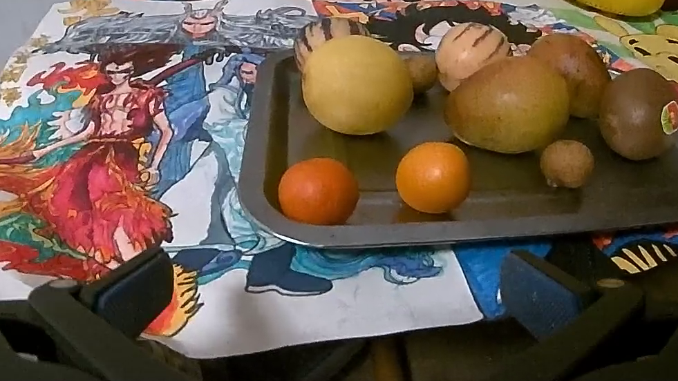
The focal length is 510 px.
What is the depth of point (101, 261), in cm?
19.8
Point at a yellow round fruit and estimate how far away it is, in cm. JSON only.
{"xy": [356, 94], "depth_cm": 26.8}
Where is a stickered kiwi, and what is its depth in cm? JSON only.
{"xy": [638, 112], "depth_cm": 26.5}
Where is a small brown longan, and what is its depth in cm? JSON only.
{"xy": [565, 163], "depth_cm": 24.9}
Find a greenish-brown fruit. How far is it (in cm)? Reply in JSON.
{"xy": [507, 103], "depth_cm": 26.1}
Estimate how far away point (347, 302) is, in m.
0.188
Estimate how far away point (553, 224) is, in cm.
21.1
